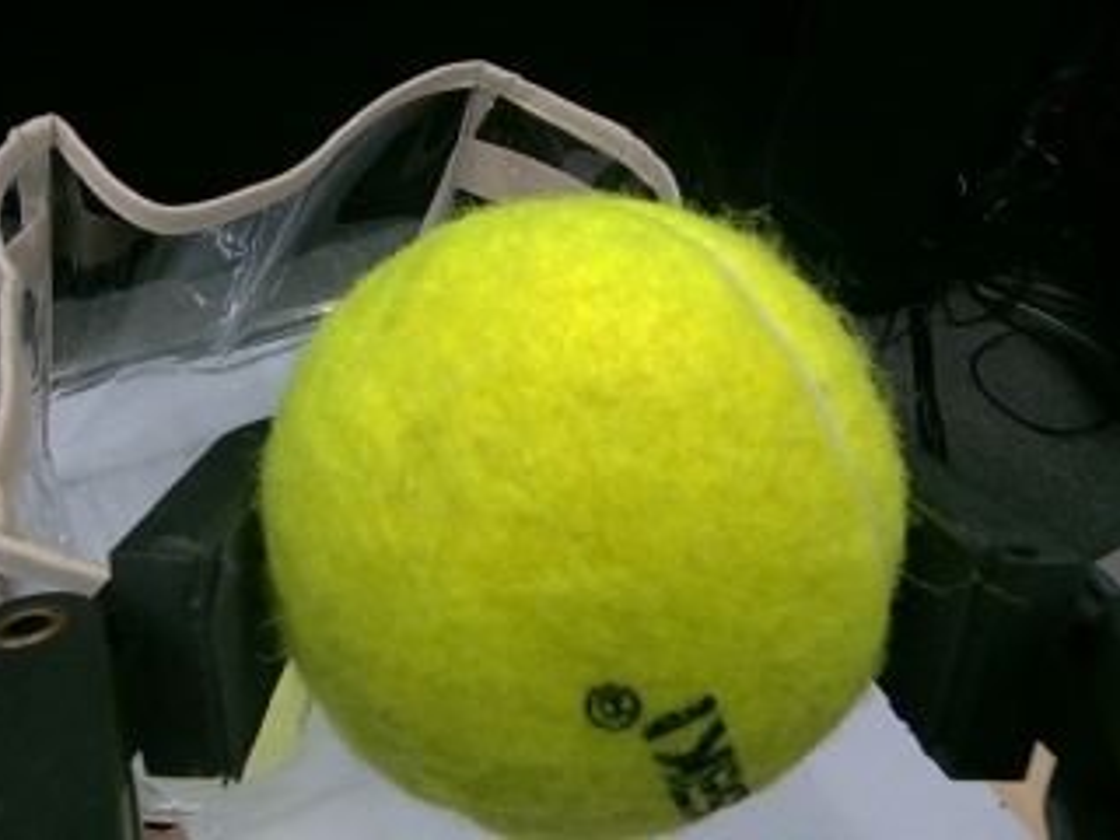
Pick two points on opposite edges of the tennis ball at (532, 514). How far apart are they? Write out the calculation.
True size ≈ 6.0 cm
Edge pixels: (264, 514), (904, 514)
Size in the image = 904 - 264 = 640 px
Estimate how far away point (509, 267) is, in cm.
6.6
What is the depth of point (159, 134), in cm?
105.4
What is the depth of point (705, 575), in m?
0.061
